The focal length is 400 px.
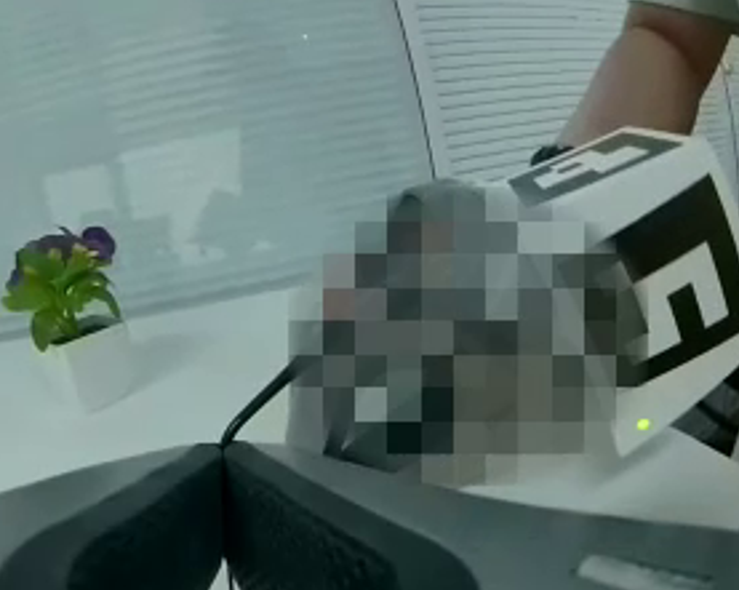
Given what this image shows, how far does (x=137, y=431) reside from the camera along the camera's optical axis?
0.259 meters

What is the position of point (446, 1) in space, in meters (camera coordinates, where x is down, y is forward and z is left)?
(-0.512, 0.640, -0.172)

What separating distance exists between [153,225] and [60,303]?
300mm

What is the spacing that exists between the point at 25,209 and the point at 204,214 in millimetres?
285

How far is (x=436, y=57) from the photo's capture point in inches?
25.55

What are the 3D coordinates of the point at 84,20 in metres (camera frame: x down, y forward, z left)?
(-0.419, 0.412, 0.401)

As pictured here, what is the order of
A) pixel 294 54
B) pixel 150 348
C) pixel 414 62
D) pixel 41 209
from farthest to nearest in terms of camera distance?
pixel 414 62
pixel 294 54
pixel 41 209
pixel 150 348

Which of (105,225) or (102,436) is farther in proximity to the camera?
(105,225)

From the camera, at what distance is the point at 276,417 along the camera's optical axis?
0.906ft

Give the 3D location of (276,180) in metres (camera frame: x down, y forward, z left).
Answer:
(-0.174, 0.584, 0.136)

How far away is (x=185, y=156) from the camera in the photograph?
1.717 feet

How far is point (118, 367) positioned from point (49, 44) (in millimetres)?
523

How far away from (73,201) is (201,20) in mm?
348

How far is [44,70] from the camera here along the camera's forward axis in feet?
1.332

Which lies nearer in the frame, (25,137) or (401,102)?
(25,137)

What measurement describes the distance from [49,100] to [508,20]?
832mm

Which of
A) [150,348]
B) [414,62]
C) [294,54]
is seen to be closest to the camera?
[150,348]

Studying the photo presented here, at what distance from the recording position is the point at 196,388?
0.322m

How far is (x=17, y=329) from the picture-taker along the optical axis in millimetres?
473

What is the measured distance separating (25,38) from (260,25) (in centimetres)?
37.8

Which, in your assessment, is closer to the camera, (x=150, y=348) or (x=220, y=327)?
(x=150, y=348)

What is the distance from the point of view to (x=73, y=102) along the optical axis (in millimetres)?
437

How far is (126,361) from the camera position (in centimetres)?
30.3
